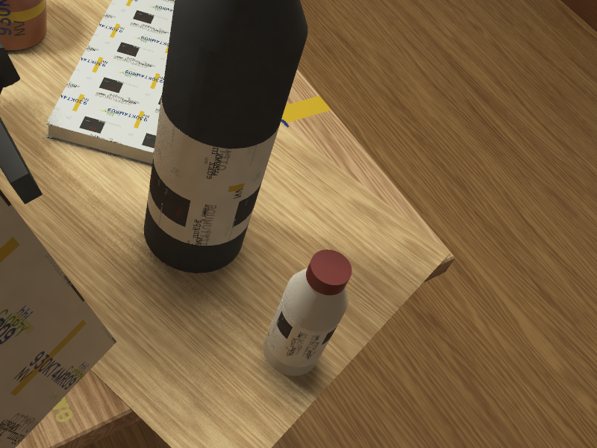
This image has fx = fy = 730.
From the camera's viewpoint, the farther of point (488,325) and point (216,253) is point (488,325).
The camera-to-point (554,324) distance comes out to 160.6 cm.
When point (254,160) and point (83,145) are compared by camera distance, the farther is point (83,145).
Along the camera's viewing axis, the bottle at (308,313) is 52.1 cm out.
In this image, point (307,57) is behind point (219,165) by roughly 145.1 cm.
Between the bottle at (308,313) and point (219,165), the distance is 12.3 cm.
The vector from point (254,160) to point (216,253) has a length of 11.1 cm.
